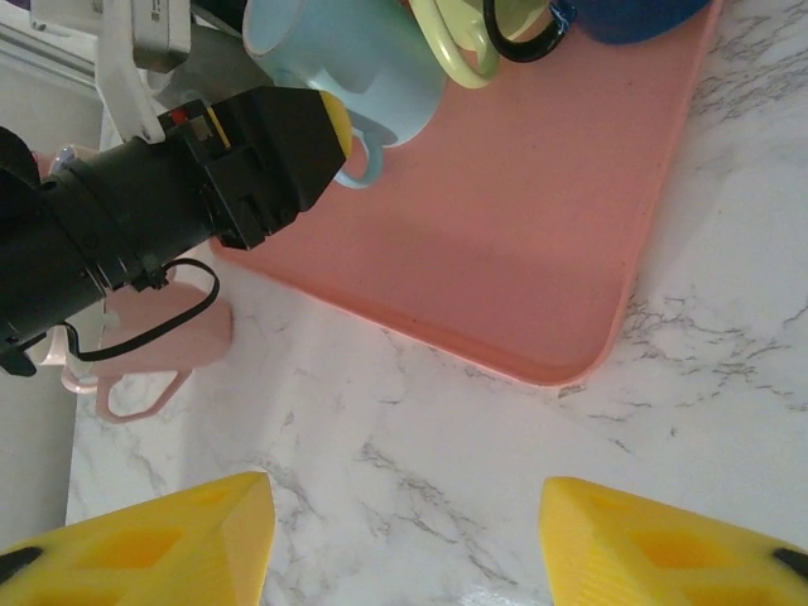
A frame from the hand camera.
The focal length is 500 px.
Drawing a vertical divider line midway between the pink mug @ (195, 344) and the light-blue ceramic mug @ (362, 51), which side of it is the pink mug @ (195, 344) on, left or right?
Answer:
left
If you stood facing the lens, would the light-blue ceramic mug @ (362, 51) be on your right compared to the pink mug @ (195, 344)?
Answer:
no
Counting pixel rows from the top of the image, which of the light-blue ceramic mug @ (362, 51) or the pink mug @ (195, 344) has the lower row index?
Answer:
the light-blue ceramic mug
